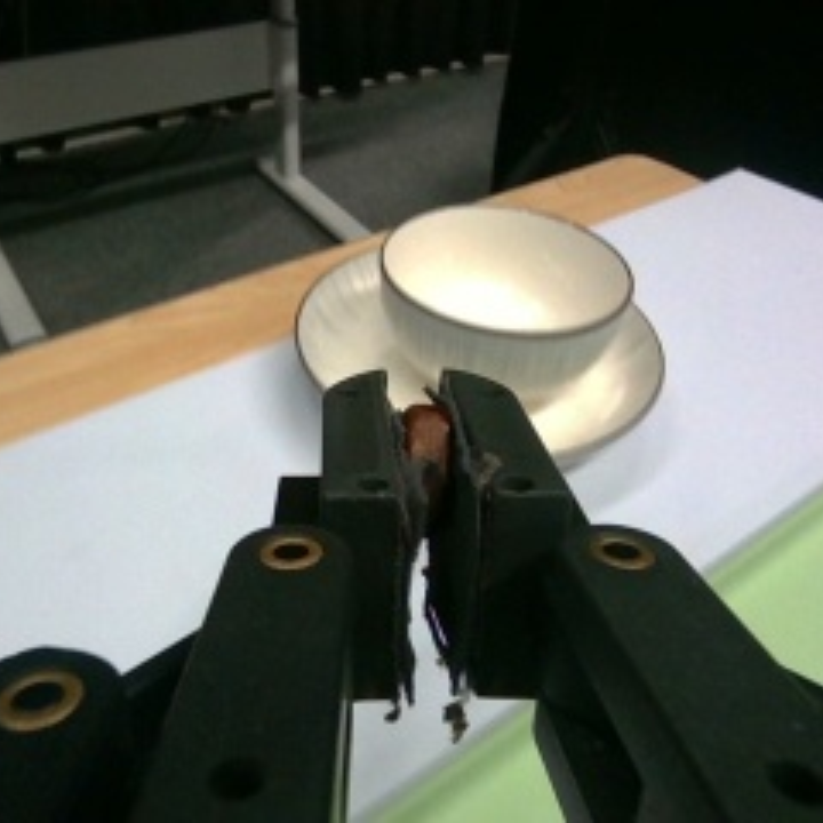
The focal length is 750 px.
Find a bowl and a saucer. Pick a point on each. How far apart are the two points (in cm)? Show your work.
Bowl: at (505, 282), depth: about 37.7 cm
Saucer: at (601, 402), depth: about 34.7 cm
Offset across the image: about 7.2 cm
Depth offset = 37.7 - 34.7 = 3.0 cm
Straight-line distance = sqrt(offset across the image^2 + depth offset^2) = sqrt(7.2^2 + 3.0^2) = 7.8 cm
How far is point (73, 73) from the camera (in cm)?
153.8
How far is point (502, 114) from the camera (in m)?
1.52
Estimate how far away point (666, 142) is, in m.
1.28
